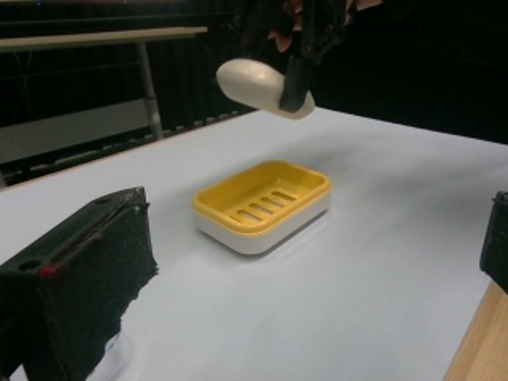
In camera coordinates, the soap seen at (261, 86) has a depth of 25 centimeters.
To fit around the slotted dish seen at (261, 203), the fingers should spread 14 centimeters.
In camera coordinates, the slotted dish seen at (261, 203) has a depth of 37 centimeters.
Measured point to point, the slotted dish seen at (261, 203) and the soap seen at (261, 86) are 15 centimeters apart.
